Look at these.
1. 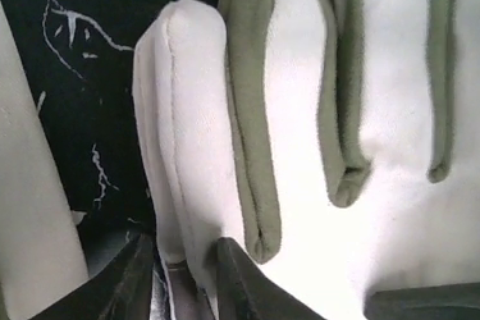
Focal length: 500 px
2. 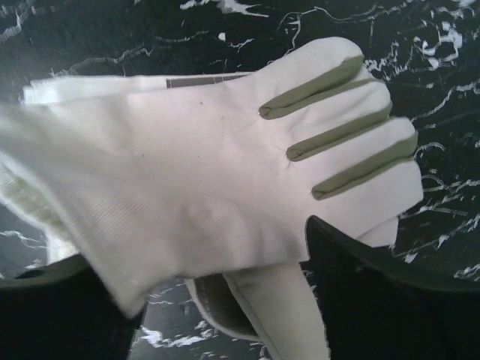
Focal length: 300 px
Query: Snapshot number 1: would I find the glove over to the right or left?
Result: Right
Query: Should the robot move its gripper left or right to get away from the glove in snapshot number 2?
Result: Right
